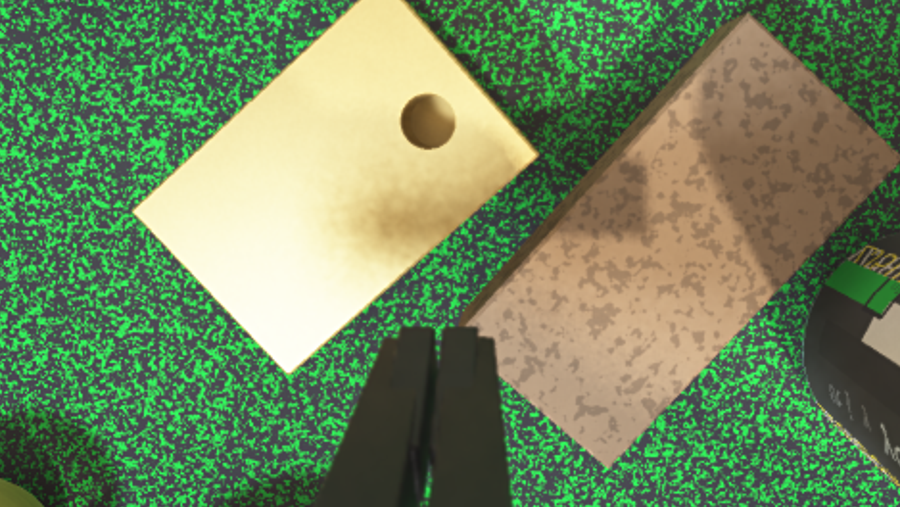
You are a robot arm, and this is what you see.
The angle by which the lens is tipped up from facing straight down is 12°.
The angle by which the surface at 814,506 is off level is 0°.
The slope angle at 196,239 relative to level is 0°.
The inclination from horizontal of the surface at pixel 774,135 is 0°.
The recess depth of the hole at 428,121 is 12 millimetres.
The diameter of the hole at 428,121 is 10 millimetres.
